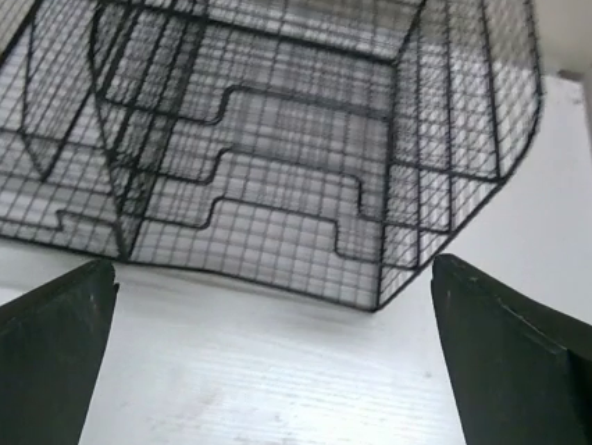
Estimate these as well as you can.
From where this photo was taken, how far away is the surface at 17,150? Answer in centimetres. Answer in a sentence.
I'd say 48.1 centimetres.

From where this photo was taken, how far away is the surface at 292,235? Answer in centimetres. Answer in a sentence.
I'd say 48.9 centimetres.

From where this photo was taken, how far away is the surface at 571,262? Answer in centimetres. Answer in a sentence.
I'd say 52.7 centimetres.

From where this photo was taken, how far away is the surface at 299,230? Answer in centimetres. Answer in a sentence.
I'd say 49.2 centimetres.

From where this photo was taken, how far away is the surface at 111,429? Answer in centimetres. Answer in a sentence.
I'd say 39.2 centimetres.

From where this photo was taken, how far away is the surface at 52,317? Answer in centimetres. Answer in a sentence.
I'd say 11.1 centimetres.

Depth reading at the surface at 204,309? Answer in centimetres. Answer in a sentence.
Its depth is about 44.5 centimetres.

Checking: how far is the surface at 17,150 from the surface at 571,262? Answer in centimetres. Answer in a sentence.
The distance is about 52.3 centimetres.

